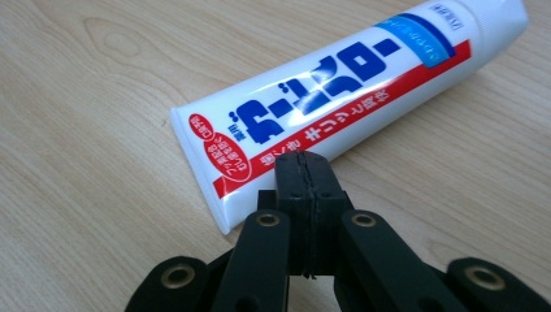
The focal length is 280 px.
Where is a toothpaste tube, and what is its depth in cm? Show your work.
Pixel: (338, 98)
Edges: (194, 173), (527, 23)
Apparent size = √((527 − 194)² + (173 − 23)²) = 365 px
Physical size ≈ 15.5 cm
Depth = focal length × physical size / apparent size = 280 × 15.5 / 365 = 11.9 cm
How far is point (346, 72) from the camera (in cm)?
11.2
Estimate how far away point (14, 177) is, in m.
0.127
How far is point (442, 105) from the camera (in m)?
0.141
